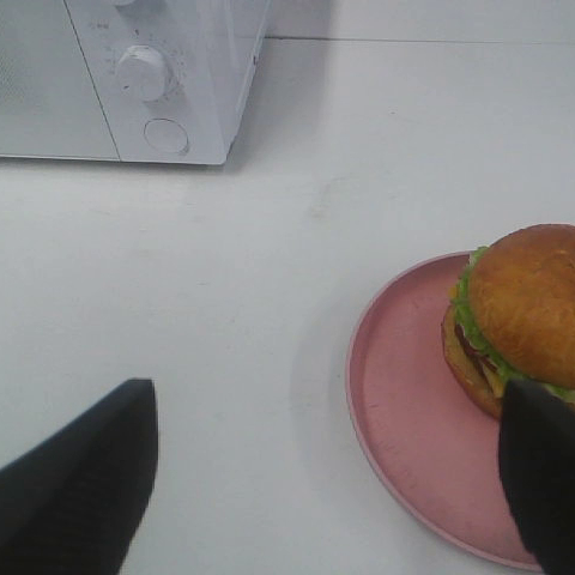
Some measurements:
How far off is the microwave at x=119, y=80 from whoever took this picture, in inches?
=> That's 17.4 in.
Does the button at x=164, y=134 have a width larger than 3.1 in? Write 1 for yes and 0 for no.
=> 0
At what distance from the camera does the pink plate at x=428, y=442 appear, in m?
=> Close to 0.359 m.
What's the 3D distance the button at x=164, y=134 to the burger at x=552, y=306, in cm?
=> My estimate is 34.0 cm.
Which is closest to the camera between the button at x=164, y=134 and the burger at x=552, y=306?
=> The closer one is the burger.
